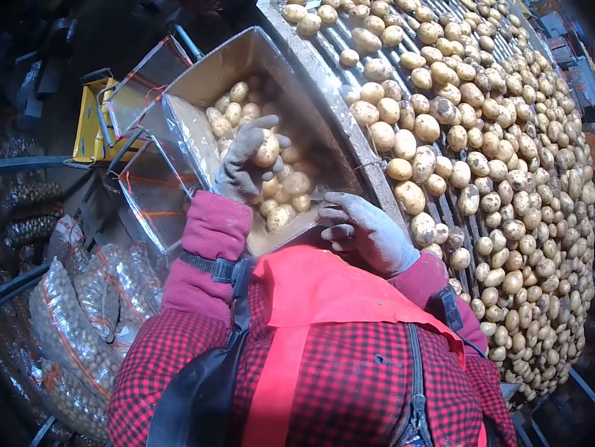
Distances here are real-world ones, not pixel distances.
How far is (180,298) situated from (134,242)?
1.08m

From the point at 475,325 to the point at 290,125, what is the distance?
1.815 ft

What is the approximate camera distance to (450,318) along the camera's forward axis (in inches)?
9.37

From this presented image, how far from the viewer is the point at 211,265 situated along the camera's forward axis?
30.8 cm

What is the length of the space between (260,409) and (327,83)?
411 millimetres

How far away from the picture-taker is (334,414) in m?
0.10

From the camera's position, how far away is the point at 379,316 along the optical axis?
0.578 feet

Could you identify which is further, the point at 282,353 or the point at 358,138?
the point at 358,138

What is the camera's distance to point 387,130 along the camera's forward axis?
33.6 centimetres

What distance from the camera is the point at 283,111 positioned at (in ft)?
1.67

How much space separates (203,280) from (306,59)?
0.38 meters

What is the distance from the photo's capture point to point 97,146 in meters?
0.48

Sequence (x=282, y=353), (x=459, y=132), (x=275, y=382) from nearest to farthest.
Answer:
1. (x=275, y=382)
2. (x=282, y=353)
3. (x=459, y=132)

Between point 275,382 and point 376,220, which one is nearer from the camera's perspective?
point 275,382

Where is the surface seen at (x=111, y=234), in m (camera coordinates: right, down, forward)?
(-1.219, 0.065, 1.135)

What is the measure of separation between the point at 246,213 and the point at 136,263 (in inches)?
40.33

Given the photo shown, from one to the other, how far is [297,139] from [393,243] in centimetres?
32.7

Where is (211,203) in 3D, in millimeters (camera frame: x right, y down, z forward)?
(-118, -27, 300)

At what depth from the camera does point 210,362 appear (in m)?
0.17

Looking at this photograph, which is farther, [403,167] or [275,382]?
[403,167]

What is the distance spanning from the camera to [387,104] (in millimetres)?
329

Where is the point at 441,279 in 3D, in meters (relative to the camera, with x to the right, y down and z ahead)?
(0.206, 0.079, 0.273)

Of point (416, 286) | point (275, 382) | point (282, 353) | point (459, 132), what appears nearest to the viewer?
point (275, 382)
